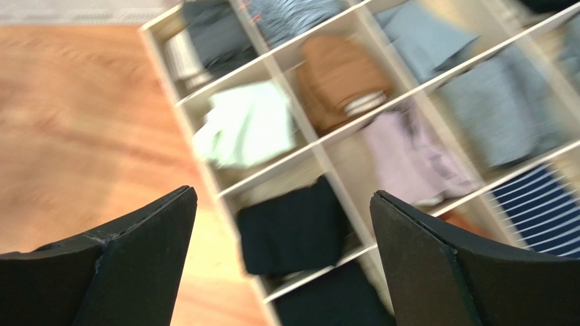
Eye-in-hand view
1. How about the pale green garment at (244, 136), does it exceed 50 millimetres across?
yes
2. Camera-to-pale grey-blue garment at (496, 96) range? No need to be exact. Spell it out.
two hundred seventy-five millimetres
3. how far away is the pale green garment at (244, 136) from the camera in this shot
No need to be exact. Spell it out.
two hundred ninety-one millimetres
